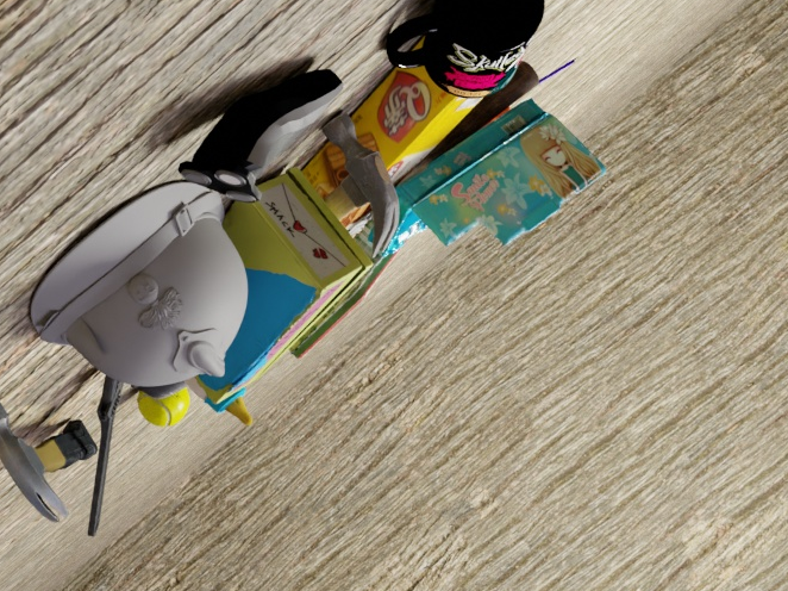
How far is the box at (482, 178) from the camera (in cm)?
113.2
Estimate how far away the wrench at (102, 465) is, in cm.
118.6
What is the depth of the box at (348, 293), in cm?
117.3
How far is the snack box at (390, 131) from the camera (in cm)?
104.0
